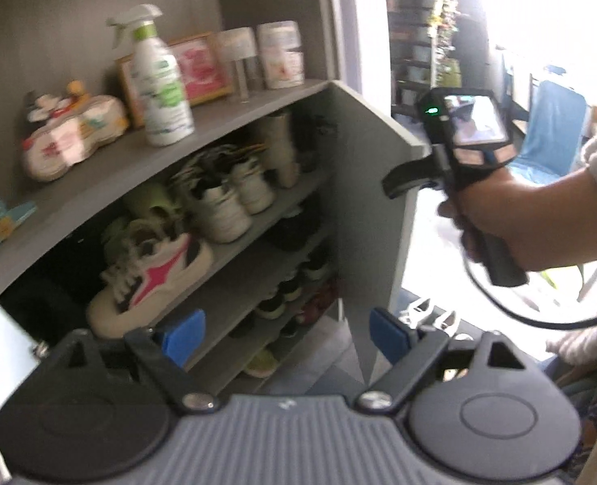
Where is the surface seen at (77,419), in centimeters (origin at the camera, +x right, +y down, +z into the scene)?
(-4.7, 3.8, 4.3)

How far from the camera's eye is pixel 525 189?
7.11 inches

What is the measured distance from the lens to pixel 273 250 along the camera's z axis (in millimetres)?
837

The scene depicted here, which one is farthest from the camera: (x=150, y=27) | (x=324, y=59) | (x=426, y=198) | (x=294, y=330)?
(x=426, y=198)

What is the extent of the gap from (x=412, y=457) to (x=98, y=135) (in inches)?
26.61

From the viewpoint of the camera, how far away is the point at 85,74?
1.579 feet

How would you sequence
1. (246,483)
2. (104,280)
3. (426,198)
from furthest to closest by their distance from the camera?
(426,198)
(104,280)
(246,483)

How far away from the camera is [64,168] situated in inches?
17.81

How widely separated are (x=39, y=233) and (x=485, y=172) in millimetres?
528

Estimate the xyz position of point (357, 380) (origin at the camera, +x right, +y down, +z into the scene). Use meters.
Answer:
(0.228, 0.525, 1.058)

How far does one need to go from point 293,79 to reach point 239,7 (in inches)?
12.32

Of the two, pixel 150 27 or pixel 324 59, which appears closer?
pixel 150 27

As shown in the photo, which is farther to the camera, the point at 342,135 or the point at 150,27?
the point at 342,135

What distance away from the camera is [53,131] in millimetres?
421

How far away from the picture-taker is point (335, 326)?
1252mm

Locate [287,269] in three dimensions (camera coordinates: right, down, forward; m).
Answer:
(-0.027, 0.071, 0.785)

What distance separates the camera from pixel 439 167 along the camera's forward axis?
0.754 feet

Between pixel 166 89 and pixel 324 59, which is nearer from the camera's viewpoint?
pixel 166 89

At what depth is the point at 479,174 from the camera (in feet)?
0.705

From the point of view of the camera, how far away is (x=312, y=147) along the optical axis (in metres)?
0.766

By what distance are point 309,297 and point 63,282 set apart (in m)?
0.721

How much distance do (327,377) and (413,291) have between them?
0.586 m

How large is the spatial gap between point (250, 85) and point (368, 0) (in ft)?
3.535
